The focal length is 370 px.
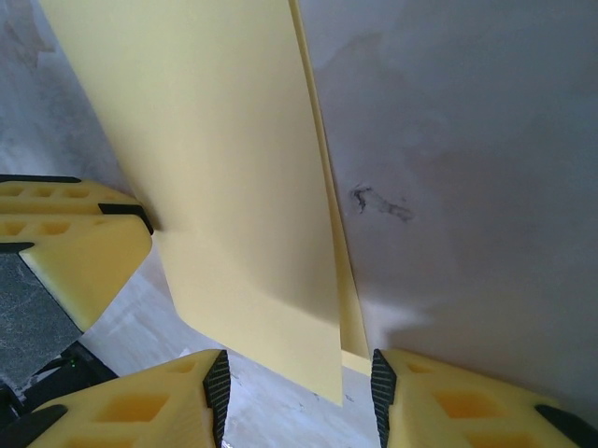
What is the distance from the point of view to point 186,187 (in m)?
0.120

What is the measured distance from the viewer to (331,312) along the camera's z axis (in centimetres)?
10.0

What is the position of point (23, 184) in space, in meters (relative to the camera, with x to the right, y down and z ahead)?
(-0.111, -0.018, 0.146)

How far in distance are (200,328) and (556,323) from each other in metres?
0.140

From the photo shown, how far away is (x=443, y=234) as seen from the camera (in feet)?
0.226

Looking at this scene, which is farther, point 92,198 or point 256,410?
point 256,410

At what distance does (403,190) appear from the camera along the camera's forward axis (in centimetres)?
7.0

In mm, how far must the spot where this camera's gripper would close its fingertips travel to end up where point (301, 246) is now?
31

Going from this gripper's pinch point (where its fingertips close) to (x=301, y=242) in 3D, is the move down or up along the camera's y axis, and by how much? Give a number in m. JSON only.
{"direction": "up", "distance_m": 0.032}

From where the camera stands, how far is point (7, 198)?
13.3 centimetres

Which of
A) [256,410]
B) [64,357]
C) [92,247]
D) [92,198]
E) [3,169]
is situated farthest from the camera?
[64,357]

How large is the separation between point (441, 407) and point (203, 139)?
8.7cm

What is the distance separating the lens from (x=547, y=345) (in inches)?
2.57

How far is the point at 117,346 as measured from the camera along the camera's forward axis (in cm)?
30.3

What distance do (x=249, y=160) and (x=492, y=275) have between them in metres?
0.061

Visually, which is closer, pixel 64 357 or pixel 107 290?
pixel 107 290

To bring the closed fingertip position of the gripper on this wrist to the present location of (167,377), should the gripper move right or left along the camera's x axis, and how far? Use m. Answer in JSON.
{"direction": "left", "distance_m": 0.028}

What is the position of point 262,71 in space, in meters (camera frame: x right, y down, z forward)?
(-0.008, -0.034, 0.079)

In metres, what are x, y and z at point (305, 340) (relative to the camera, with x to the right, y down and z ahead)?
(0.002, 0.035, 0.115)

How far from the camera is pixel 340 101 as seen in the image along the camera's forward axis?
70mm

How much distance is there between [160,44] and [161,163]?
0.040m

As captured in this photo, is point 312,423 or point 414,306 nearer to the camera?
point 414,306

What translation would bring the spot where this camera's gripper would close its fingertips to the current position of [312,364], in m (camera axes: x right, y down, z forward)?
(0.004, 0.009, 0.025)

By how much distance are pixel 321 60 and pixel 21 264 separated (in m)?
0.102

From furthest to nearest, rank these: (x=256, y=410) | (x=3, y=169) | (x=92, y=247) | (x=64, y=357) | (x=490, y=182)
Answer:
(x=64, y=357) > (x=3, y=169) > (x=256, y=410) > (x=92, y=247) > (x=490, y=182)

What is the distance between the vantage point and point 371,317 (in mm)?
92

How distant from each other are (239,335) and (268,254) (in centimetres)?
5.2
